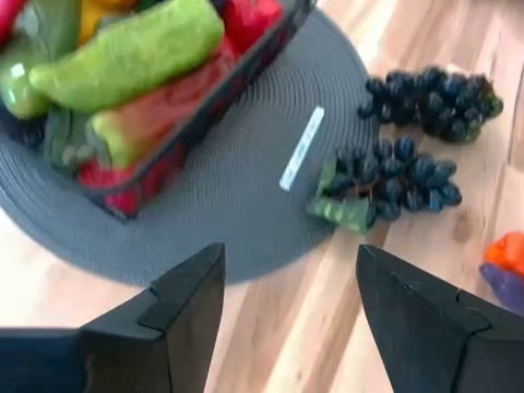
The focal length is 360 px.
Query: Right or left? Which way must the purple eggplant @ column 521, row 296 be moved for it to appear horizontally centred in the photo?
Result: left
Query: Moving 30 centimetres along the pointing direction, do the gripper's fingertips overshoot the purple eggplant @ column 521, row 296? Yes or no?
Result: Yes
